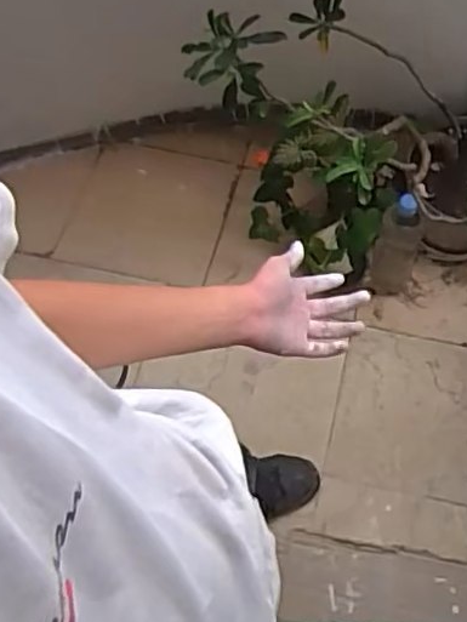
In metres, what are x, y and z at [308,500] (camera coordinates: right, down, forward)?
(0.146, 0.332, 1.356)

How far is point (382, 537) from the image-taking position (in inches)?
53.33

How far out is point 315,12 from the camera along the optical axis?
1.11 metres

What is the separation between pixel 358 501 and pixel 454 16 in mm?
929

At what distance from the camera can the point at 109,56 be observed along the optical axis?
1290mm

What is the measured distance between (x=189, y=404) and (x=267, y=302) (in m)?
0.12

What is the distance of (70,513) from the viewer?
12.58 inches

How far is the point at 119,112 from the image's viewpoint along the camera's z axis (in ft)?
4.93

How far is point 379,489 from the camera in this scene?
1384 mm

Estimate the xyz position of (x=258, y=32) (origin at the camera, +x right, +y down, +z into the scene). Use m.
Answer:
(0.040, -0.448, 1.080)

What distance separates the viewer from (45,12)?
48.44 inches

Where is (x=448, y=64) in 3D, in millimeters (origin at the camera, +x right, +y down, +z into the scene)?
(436, -501, 1331)

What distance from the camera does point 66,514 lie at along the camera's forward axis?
0.32m

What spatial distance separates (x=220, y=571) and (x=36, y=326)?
190mm

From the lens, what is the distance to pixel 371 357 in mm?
1445
